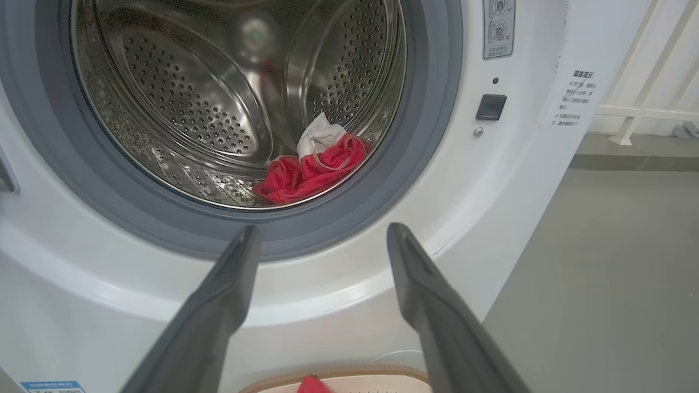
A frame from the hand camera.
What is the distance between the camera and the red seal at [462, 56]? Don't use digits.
not in frame
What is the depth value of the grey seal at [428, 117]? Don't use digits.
twenty-eight centimetres
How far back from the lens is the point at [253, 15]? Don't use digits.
fifty-two centimetres
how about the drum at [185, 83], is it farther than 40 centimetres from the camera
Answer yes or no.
yes
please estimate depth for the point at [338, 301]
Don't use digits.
thirty-six centimetres
